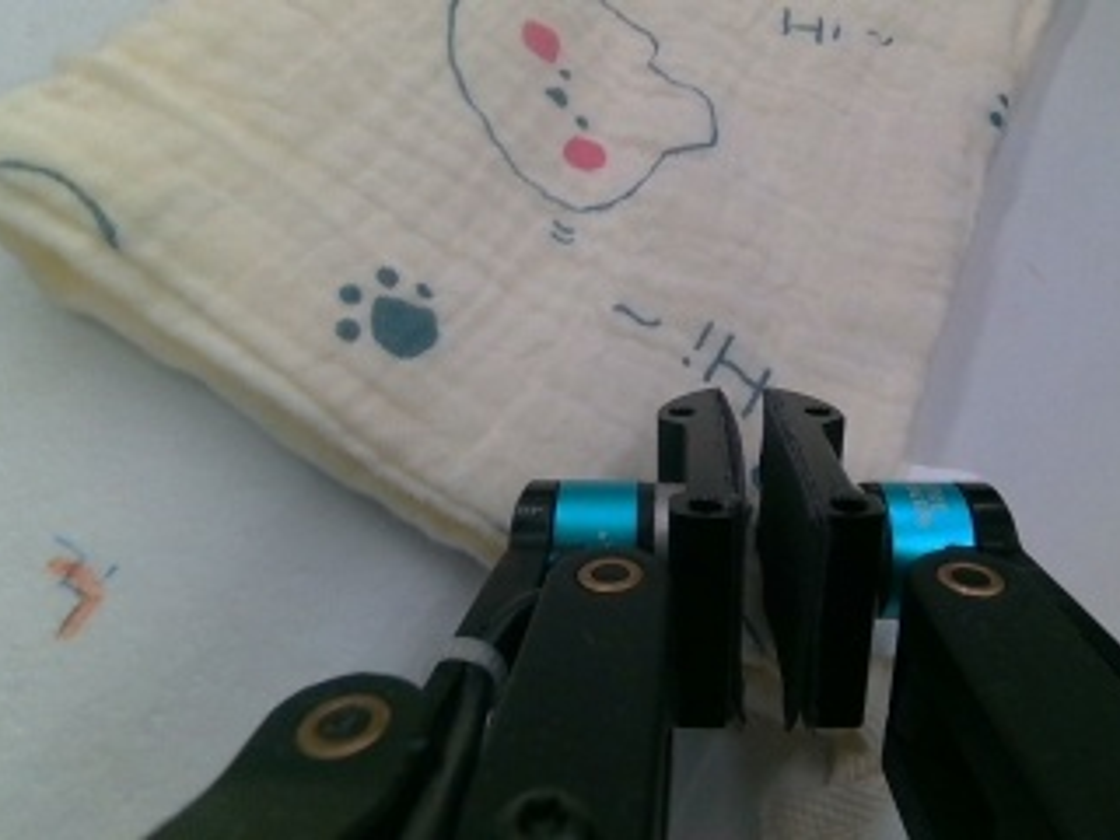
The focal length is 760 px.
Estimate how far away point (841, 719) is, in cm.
8.0
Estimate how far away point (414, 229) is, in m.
0.123
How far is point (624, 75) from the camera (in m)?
0.154
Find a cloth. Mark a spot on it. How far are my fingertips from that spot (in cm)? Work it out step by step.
Where the fingertips would meet: at (733, 470), depth ≈ 11.4 cm
Cloth: at (470, 218), depth ≈ 12.8 cm
Forward = object depth − fingertip depth = 12.8 − 11.4 = 1.4 cm
Right of the fingertips ≈ -4.3 cm
Down from the fingertips ≈ -4.2 cm
Straight-line distance = √(forward² + right² + down²) = √(1.4² + (-4.3)² + (-4.2)²) = 6.2 cm
